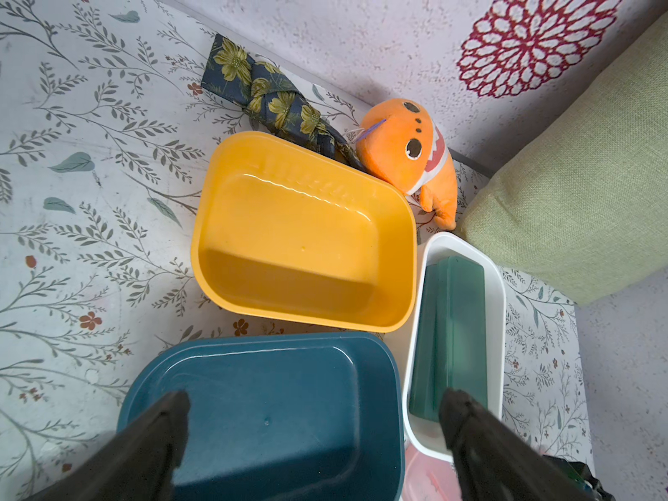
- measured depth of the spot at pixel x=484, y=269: 40.5 cm
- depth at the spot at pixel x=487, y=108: 46.6 cm
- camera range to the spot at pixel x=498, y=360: 38.5 cm
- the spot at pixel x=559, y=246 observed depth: 40.7 cm
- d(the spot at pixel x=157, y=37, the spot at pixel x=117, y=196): 17.8 cm
